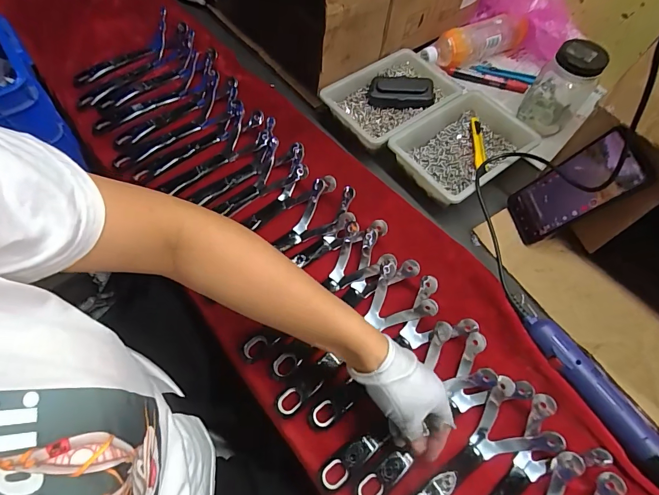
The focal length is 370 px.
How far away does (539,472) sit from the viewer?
1.337 ft

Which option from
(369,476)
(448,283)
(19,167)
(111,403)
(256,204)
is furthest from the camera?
(256,204)

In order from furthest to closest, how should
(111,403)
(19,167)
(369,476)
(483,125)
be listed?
(483,125) → (369,476) → (111,403) → (19,167)

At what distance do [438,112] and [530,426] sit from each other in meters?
0.460

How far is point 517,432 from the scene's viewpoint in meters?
0.422

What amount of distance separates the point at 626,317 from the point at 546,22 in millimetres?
522

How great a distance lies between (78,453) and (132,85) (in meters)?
0.651

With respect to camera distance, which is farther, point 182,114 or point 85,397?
point 182,114

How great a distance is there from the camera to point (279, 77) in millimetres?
712

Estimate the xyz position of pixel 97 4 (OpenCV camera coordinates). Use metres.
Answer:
(-0.495, -0.519, 0.799)

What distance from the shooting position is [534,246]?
544 mm

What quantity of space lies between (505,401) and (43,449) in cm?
43.1

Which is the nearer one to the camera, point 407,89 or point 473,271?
point 473,271

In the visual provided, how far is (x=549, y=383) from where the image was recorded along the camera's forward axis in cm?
44.4

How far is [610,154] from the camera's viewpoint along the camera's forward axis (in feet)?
1.465

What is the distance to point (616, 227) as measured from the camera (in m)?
0.467

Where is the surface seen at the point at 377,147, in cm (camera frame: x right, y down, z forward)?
(7.6, -16.0, 59.6)

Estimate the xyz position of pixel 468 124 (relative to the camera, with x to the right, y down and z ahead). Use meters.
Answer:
(0.234, -0.206, 0.630)

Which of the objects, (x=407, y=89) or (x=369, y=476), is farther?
(x=407, y=89)

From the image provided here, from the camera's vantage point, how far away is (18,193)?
0.713 feet

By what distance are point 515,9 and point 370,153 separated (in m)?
0.409

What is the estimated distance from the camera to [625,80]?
0.404 m
